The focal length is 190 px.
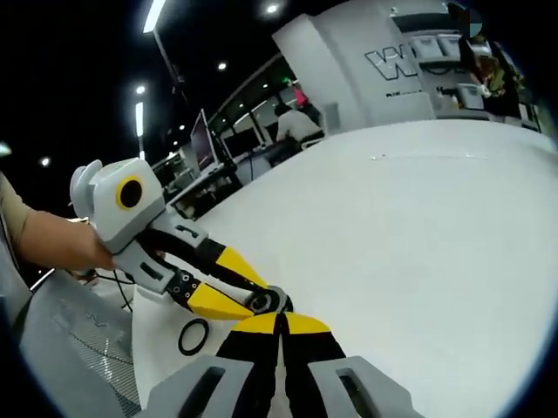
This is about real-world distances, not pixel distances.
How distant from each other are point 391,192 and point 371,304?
177mm

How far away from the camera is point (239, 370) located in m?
0.05

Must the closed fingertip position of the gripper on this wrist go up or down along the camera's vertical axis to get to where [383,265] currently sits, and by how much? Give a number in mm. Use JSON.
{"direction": "up", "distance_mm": 24}

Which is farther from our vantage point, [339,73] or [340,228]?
[339,73]

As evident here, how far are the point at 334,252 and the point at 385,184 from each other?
0.522ft

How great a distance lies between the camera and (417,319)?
0.08m

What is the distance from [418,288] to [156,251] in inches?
9.43

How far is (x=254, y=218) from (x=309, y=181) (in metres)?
0.15

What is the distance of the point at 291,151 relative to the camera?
206.1cm

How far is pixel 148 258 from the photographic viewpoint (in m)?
0.12

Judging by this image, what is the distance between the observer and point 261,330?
0.08 metres

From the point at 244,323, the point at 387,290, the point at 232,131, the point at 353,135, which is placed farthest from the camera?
the point at 232,131

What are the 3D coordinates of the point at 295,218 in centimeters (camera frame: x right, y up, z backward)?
(2.1, 0.4, -28.2)

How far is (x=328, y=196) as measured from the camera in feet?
0.98

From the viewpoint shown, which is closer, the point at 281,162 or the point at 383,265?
the point at 383,265

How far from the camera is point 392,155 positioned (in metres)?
0.35

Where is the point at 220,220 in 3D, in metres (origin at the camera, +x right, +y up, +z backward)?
(-0.150, 0.000, -0.437)

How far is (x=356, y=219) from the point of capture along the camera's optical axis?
211 millimetres

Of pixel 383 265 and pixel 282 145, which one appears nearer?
pixel 383 265

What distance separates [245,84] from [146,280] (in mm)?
4003

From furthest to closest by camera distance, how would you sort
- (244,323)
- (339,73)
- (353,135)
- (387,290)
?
1. (339,73)
2. (353,135)
3. (387,290)
4. (244,323)

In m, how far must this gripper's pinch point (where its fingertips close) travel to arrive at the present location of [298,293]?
0.03

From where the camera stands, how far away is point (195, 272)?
0.26 m

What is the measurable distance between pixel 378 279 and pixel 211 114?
15.614ft

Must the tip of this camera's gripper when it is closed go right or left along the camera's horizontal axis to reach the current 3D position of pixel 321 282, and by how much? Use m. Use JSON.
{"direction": "right", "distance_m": 0.031}

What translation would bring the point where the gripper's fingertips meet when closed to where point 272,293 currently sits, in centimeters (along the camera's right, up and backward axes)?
(-1.1, 0.5, -1.2)

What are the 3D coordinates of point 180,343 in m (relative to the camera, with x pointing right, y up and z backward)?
(-0.106, -0.129, -0.140)
